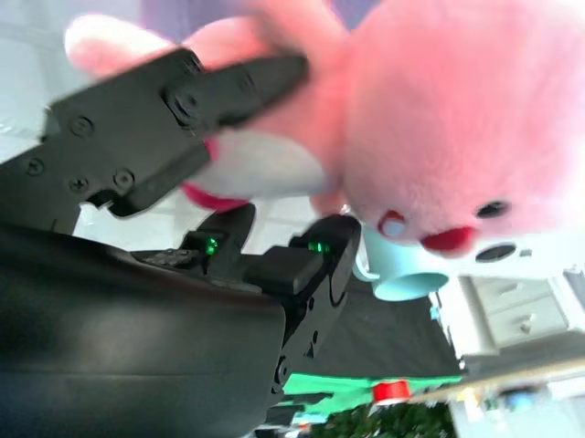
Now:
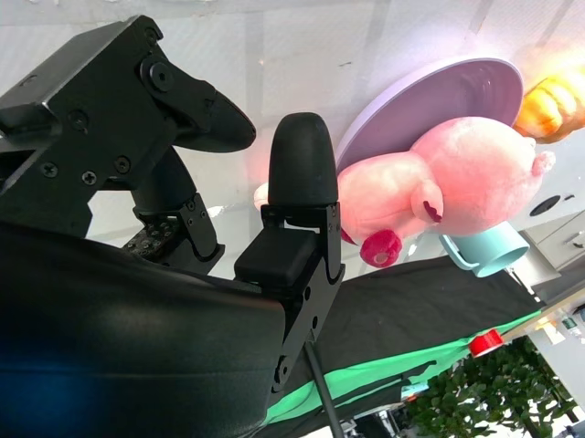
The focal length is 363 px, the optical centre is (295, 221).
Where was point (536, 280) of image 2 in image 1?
[473, 350]
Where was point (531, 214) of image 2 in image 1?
[478, 258]
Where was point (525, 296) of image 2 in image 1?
[450, 357]
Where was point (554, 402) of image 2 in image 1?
out of view
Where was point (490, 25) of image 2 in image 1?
out of view
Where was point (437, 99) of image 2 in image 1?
out of view
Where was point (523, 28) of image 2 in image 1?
out of view
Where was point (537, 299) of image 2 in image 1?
[462, 366]
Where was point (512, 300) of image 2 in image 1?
[435, 357]
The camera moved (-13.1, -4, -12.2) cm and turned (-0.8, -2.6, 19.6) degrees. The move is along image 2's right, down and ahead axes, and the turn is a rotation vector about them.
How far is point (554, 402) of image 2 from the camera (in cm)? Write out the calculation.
In image 1: out of view, so can't triangulate
Depth ≈ 325.8 cm
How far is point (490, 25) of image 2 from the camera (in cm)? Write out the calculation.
In image 1: out of view, so can't triangulate
Depth ≈ 27.7 cm
